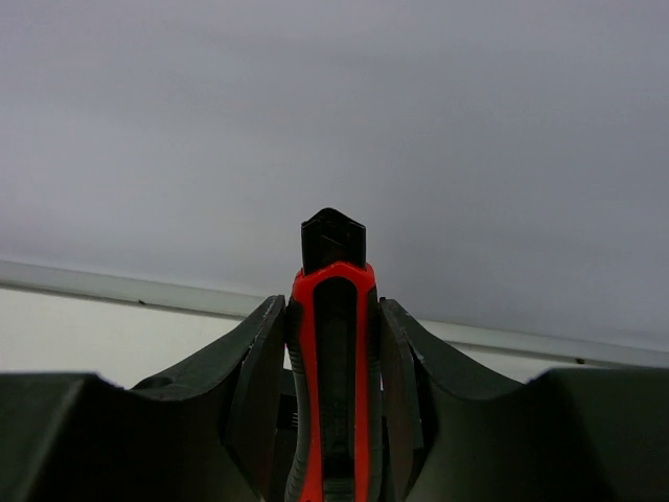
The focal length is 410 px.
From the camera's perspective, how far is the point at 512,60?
0.726 ft

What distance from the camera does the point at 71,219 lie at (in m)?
0.371

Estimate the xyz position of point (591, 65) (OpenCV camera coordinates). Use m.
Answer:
(0.141, -0.099, 0.220)

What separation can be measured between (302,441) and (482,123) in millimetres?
209

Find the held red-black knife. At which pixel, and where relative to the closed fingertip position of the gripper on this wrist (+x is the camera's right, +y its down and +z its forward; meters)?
[335,377], offset (0.001, 0.023, -0.006)

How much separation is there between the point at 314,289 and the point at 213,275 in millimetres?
315

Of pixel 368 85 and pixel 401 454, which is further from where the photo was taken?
pixel 368 85

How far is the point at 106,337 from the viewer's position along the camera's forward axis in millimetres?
391

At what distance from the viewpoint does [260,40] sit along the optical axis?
0.225 metres

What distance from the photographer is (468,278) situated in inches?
15.34

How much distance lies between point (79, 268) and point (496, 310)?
0.439 m

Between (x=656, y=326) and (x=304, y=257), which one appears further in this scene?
(x=656, y=326)

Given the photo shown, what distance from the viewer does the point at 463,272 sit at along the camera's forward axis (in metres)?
0.381

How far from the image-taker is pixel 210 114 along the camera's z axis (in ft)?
0.878

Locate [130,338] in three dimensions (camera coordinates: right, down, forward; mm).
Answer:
(-193, 85, 393)

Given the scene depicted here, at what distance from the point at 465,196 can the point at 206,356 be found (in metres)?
0.258

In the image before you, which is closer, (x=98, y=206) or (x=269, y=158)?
(x=269, y=158)

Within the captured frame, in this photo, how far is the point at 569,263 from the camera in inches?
14.08
